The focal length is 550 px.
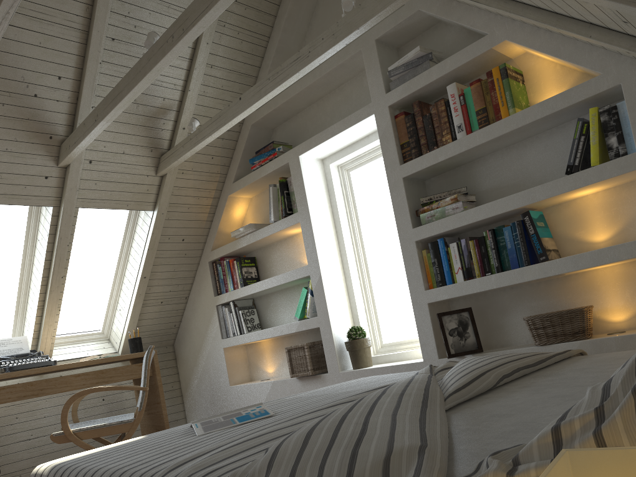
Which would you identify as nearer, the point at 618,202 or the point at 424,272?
the point at 618,202

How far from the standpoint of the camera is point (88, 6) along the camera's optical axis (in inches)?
112

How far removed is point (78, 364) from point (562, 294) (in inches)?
111

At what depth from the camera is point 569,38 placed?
2.30 m

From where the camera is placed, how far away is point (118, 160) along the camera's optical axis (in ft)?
11.0

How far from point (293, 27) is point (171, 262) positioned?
178cm

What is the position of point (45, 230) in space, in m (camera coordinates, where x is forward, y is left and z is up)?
(3.33, 1.63, 0.05)

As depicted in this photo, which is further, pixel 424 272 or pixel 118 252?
pixel 118 252

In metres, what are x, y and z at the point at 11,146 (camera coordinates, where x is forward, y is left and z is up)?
(2.93, 1.59, 0.47)

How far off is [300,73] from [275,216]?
111 centimetres

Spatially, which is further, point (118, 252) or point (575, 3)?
point (118, 252)

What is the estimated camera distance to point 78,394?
8.51 feet

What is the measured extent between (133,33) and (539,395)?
278 centimetres

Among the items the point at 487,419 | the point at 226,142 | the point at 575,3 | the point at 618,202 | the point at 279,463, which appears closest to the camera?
the point at 279,463

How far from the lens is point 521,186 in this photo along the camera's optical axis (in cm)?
263

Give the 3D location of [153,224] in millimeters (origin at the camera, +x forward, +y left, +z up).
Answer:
(3694, 1094, 87)

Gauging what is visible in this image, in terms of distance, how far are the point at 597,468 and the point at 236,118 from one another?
278cm

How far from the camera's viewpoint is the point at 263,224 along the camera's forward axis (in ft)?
12.3

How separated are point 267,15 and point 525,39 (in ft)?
5.48

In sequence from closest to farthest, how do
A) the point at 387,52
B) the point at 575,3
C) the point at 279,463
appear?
the point at 279,463, the point at 575,3, the point at 387,52

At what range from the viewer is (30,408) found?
11.8 ft

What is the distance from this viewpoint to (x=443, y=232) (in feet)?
8.82

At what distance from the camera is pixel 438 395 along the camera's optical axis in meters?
1.10
